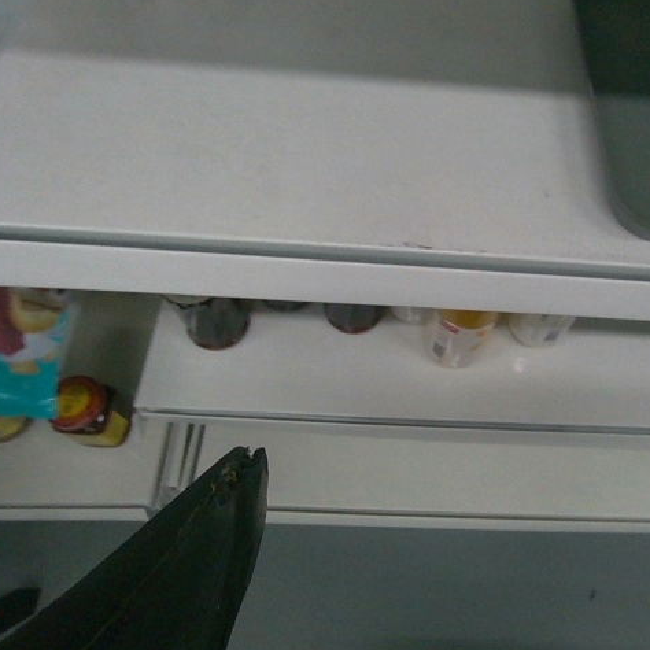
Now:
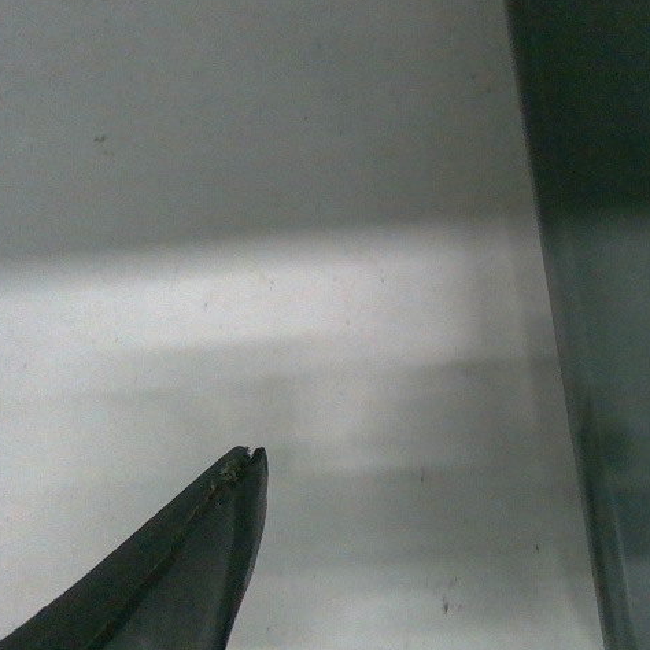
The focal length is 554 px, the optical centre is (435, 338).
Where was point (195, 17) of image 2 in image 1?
[464, 27]
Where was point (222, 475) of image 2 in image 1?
on the gripper
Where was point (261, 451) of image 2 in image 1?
on the gripper
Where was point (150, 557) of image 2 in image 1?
on the gripper
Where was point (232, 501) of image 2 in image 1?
on the gripper
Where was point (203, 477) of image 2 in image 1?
on the gripper
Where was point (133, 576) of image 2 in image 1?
on the gripper
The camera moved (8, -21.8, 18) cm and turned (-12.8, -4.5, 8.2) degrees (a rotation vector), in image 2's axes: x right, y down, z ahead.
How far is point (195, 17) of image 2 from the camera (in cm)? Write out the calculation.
Match in image 1: (464, 27)
Lens distortion: small
With the camera's turn undone = (464, 27) rotated by (12.8, 4.5, -8.2) degrees = (454, -169)
Disparity in x = 454 - 195 = 259 px
Pixels from centre = 454 - 435 = 19 px
Depth = (focal length * move right - pixels from centre * move ahead) / disparity = (554 * 8 - 19 * 18) / 259 = (4432 - 342) / 259 = 4090 / 259 = 15.8 cm
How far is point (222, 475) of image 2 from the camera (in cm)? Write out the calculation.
Match in image 1: it moves with the camera, so can't triangulate
Depth by eye ≈ 8.5 cm
